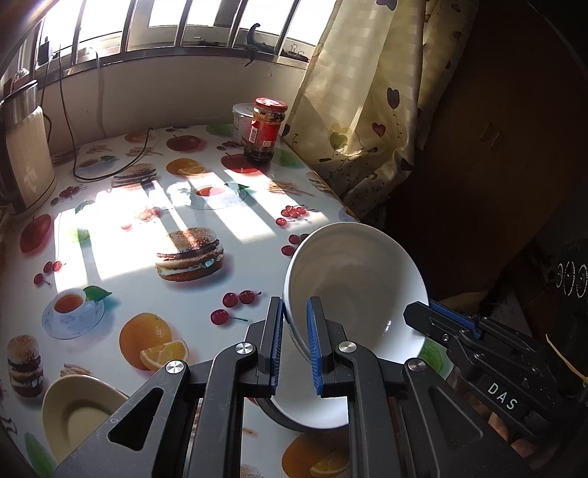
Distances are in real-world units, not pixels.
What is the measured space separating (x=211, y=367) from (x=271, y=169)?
17.38 inches

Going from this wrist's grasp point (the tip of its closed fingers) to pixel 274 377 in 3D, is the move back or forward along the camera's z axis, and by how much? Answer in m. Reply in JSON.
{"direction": "back", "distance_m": 0.060}

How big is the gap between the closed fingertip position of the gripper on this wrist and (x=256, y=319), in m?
0.137

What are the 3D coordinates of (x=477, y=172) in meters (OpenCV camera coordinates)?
(0.748, -0.299, 0.643)

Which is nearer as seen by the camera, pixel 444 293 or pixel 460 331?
pixel 460 331

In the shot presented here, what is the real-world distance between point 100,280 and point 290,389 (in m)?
0.255

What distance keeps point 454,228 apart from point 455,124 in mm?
452

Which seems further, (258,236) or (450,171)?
(450,171)

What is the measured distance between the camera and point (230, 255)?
0.295 m

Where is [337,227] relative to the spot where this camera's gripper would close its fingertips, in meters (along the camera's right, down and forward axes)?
(0.032, -0.048, 0.024)

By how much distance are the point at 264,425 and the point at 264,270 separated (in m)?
0.193

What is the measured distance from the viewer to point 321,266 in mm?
159

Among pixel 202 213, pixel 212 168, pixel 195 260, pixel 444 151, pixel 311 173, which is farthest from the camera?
pixel 444 151

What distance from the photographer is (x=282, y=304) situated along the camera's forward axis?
0.119 metres

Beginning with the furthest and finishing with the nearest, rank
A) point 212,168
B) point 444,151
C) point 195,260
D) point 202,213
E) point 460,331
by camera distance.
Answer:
point 444,151, point 212,168, point 202,213, point 195,260, point 460,331

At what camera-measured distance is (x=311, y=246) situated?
0.147 metres

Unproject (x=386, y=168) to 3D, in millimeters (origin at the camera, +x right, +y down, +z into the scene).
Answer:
(284, -238, 615)

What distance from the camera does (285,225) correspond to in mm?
362

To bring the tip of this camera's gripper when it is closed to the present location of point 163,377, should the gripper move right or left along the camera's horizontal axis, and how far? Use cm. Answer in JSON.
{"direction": "left", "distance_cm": 4.4}

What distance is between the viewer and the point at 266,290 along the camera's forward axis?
27.9 cm

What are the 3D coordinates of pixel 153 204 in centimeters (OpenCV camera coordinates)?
(-22.0, -6.7, 30.5)

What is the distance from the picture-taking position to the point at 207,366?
0.072 metres

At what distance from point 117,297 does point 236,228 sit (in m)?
0.198

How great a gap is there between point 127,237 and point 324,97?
0.560 m

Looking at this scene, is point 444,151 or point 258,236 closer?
point 258,236

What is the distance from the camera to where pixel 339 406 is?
15.0cm

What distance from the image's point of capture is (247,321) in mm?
245
